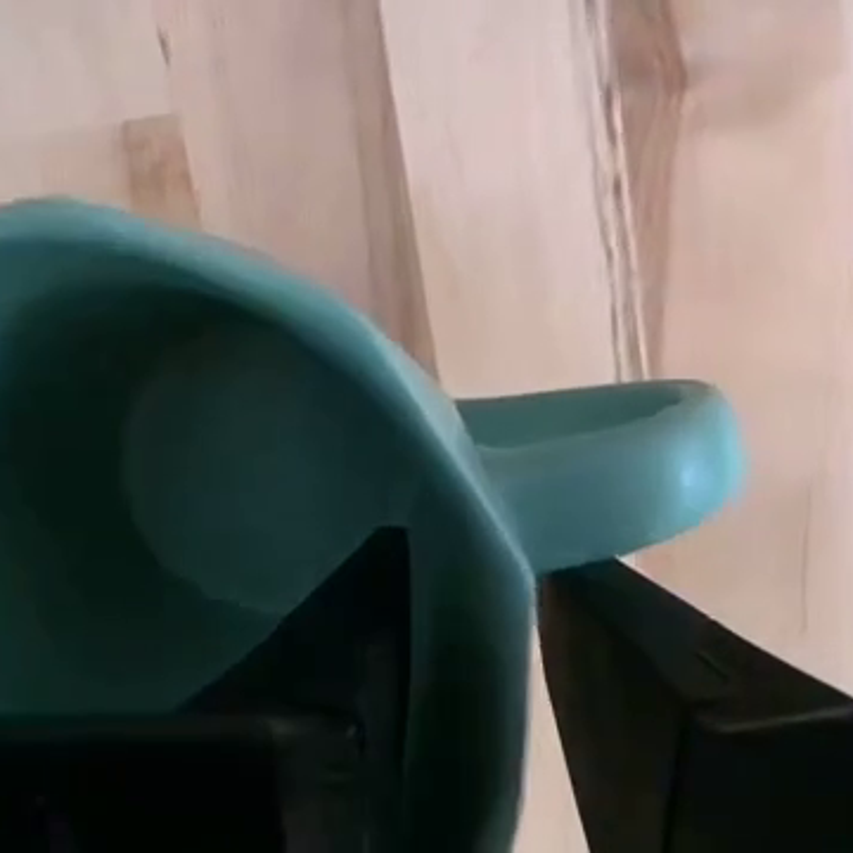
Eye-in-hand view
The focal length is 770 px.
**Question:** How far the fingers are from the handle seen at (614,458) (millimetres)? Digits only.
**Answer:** 34

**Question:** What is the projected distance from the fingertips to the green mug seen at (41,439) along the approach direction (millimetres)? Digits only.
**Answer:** 26

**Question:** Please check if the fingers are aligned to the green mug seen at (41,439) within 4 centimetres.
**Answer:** no

